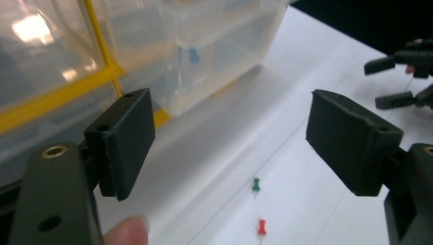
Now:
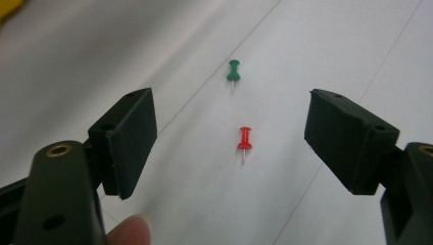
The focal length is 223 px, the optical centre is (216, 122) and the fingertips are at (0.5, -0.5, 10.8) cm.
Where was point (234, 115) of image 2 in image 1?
[256, 212]
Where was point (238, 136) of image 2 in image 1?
[258, 225]
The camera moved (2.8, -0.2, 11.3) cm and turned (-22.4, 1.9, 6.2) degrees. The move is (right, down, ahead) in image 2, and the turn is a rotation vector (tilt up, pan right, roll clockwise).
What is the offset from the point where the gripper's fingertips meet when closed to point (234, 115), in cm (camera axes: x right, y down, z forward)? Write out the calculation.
Match in image 1: (256, 212)
Lens distortion: small
Corrected for the turn = (256, 212) rotated by (22.4, -1.9, -6.2) degrees = (250, 116)
Disparity in x = 250 - 234 = 16 px
Pixels from centre = 250 - 216 = 34 px
Depth = (focal length * move right - pixels from centre * move ahead) / disparity = (223 * 2.8 - 34 * 11.3) / 16 = (624.4 - 384.2) / 16 = 240.2 / 16 = 15.0 cm
Right of the camera = (x - centre x) * depth / focal length = (234 - 216) * 15.0 / 223 = 1.2 cm
Down from the camera = (y - centre y) * depth / focal length = (115 - 122) * 15.0 / 223 = -0.5 cm
Offset = (right, down, depth) - fingertips = (1.2, -0.5, 15.0) - (0.5, -0.5, 10.8) = (0.7, 0.0, 4.2) cm
Between the fingers? no
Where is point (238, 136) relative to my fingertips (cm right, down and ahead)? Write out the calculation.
Match in image 1: (258, 225)
Lens distortion: small, but the shift is too small to rely on once the turn is undone
Depth by eye ~ 14.1 cm
Right of the camera = (x - centre x) * depth / focal length = (238 - 216) * 14.1 / 223 = 1.4 cm
Down from the camera = (y - centre y) * depth / focal length = (136 - 122) * 14.1 / 223 = 0.9 cm
Offset = (right, down, depth) - fingertips = (1.4, 0.9, 14.1) - (0.5, -0.5, 10.8) = (0.9, 1.4, 3.3) cm
Between the fingers? no
